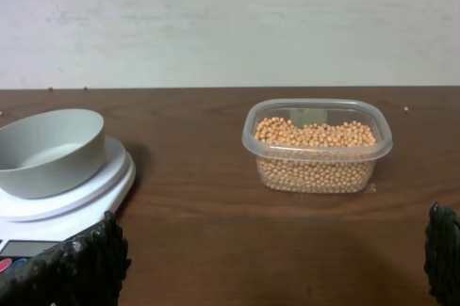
Is the gap between the fingertips and the scale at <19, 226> smaller than 7 inches? no
right shift needed to reach the red button? no
Find the distance between the red button and the camera. Use inches. 10.5
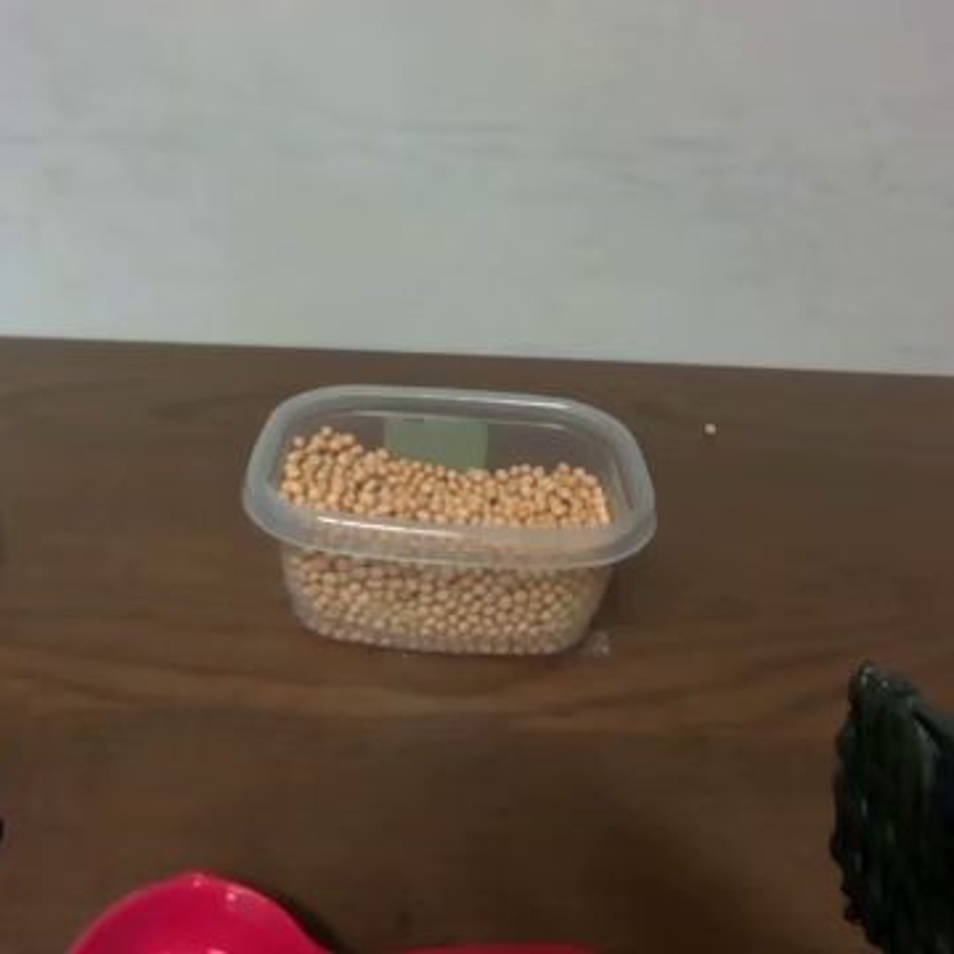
Is the gap between the fingertips and the red scoop smaller than 3.1 inches? no
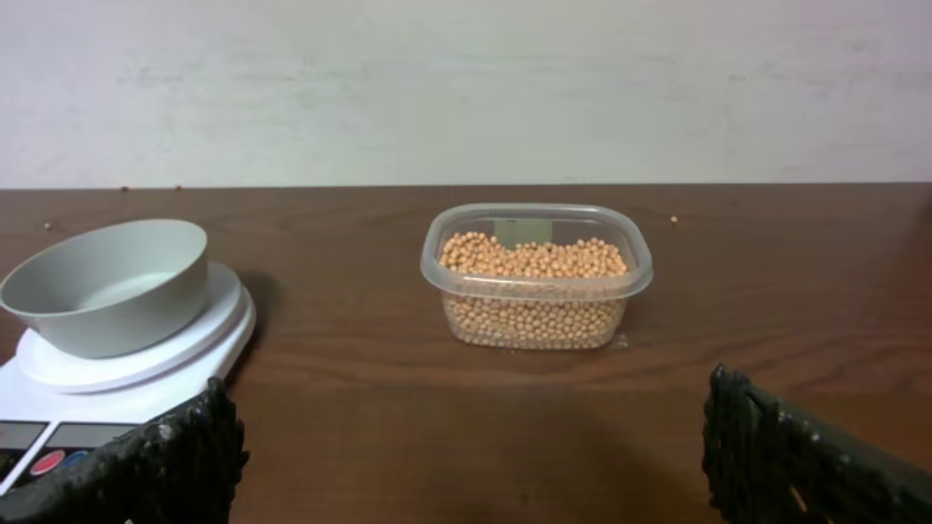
Is the gap between the fingertips and the scale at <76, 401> smaller than 20 inches? yes
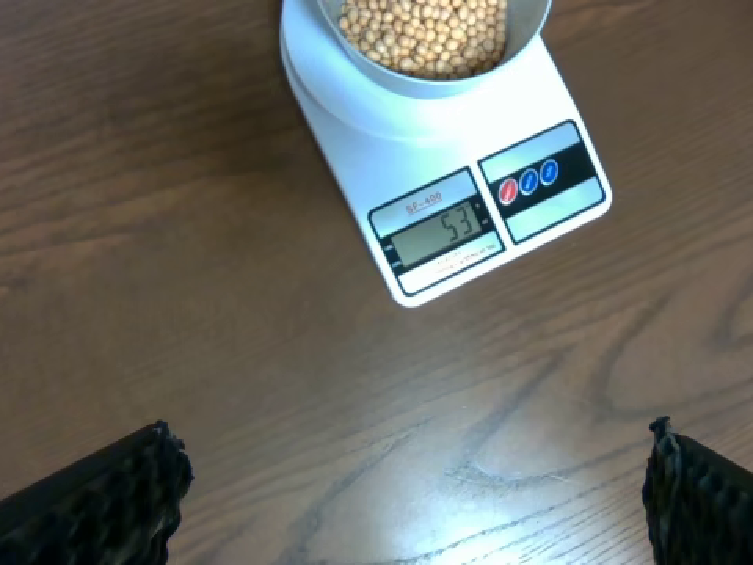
Is the gap between the fingertips and the display at <446, 228> smaller than 11 inches? yes
